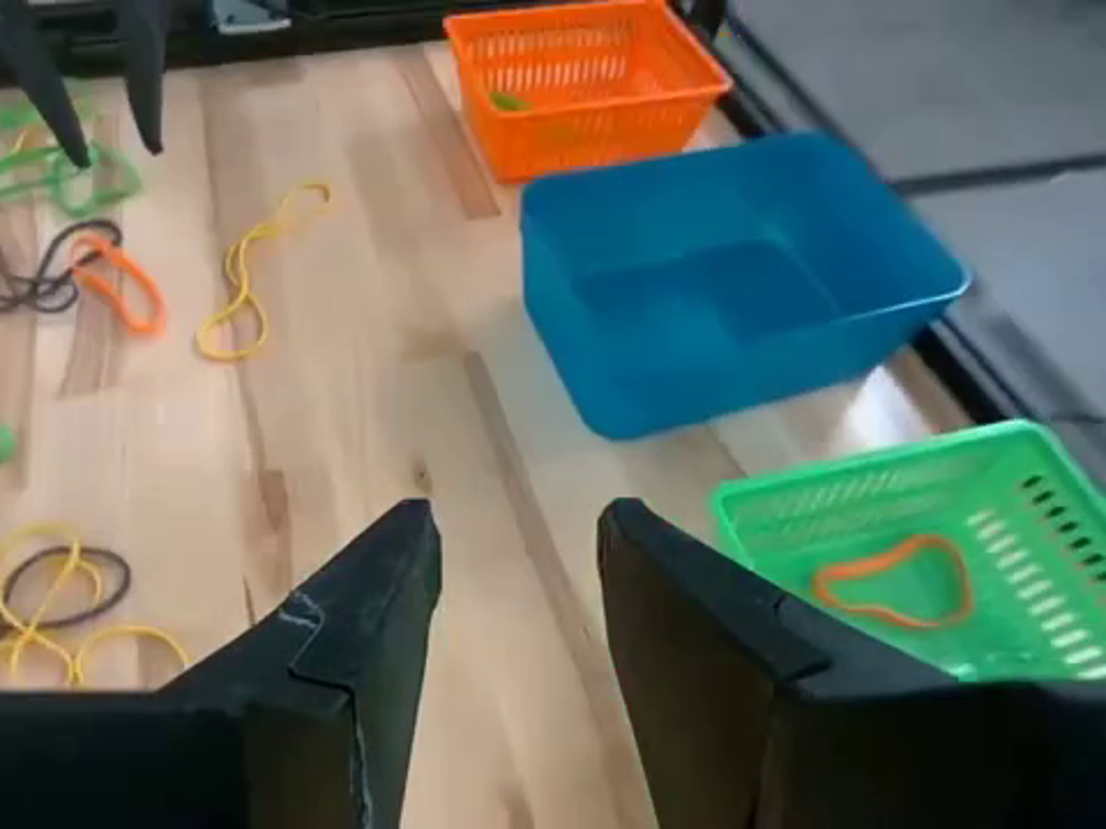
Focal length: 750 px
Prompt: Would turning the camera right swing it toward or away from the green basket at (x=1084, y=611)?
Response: toward

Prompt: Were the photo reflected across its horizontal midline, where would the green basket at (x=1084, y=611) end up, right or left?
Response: right

